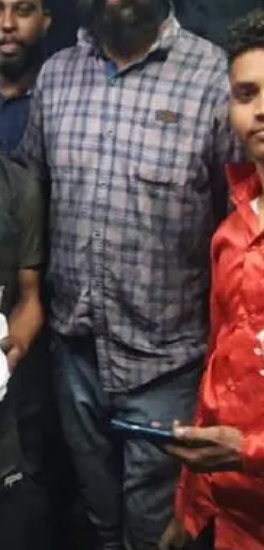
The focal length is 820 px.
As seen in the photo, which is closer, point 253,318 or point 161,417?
point 253,318

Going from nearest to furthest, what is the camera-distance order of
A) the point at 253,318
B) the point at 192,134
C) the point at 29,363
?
the point at 253,318 < the point at 192,134 < the point at 29,363

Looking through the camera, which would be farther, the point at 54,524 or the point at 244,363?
the point at 54,524

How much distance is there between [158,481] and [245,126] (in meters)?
0.85

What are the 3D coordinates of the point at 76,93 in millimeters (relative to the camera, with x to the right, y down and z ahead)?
(-128, -416, 1860)

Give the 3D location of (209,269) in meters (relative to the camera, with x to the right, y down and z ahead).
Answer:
(0.17, -0.01, 1.81)

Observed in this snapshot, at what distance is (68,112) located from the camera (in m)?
1.85

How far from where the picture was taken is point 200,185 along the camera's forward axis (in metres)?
1.76

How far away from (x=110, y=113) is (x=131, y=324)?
1.53 feet

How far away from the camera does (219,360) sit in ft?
4.61

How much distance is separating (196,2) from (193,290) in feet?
4.16

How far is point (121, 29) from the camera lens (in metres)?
1.77

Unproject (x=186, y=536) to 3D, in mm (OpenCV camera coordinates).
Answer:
(107, 514, 1650)

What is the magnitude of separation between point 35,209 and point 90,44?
0.42m

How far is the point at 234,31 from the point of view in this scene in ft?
4.49

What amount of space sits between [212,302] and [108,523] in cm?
77

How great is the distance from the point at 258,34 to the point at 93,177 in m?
0.59

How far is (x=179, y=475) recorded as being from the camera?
1.79 meters

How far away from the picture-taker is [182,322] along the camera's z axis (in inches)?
71.4

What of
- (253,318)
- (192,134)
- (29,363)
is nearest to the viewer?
(253,318)

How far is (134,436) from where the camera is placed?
1.81 metres

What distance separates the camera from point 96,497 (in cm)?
195

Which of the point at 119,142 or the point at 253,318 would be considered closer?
the point at 253,318
